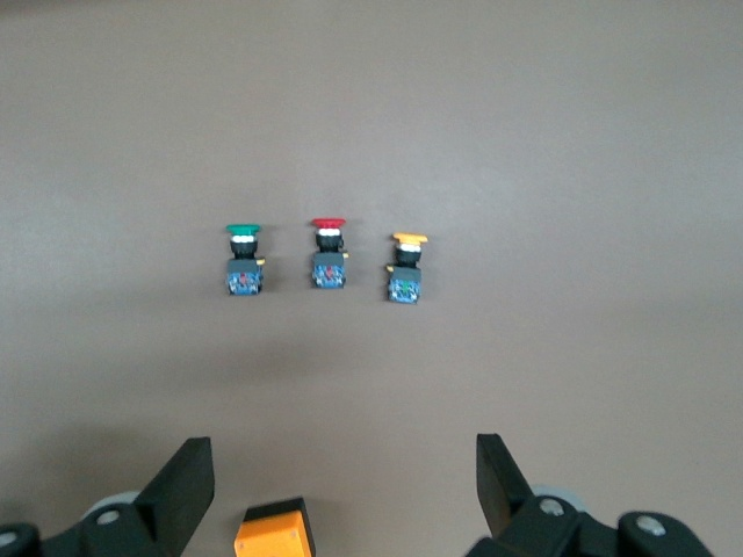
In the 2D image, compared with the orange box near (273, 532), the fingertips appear higher.
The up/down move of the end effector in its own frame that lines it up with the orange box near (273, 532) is 25.4 centimeters down.
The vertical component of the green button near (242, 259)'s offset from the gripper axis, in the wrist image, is 4.4 centimeters up.
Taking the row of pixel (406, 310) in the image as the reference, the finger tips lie below it.
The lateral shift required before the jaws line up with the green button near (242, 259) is 13.2 centimeters left.
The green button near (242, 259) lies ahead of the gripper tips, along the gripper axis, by 34.0 centimeters.
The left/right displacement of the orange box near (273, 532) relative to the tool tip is 9.8 centimeters left.
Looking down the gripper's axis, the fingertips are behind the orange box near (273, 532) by 30.1 centimeters.
